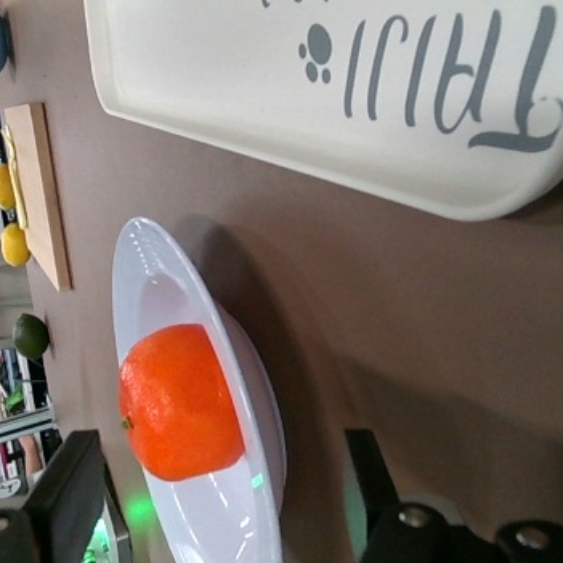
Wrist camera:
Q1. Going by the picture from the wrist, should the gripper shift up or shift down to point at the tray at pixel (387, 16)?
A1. up

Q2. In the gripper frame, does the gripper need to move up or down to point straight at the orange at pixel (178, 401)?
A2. down

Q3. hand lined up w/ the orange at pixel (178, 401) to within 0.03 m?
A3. nope

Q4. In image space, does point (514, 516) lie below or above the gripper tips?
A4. below

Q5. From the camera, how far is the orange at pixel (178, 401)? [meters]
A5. approx. 0.279 m

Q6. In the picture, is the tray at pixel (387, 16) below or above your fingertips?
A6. above

